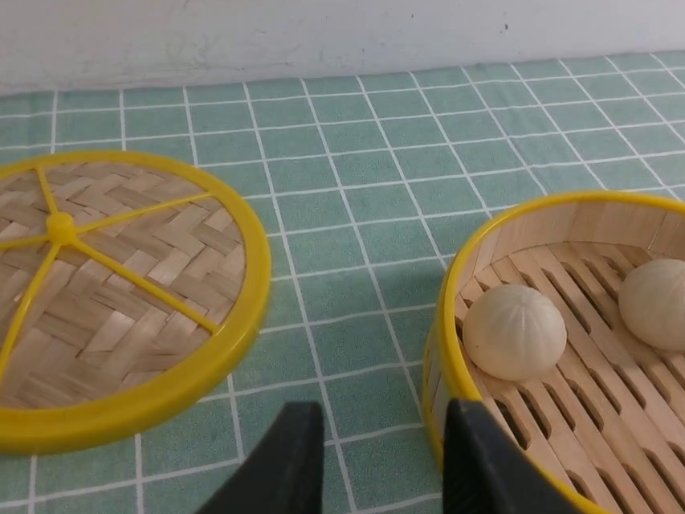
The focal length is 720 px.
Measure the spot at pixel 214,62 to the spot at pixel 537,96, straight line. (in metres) 0.284
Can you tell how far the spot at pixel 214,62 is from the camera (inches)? 24.1
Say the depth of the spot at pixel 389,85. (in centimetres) 64.1
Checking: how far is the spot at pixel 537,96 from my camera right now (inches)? 25.4
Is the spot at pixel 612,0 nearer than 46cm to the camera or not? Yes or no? No
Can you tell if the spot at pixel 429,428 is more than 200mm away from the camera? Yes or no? Yes
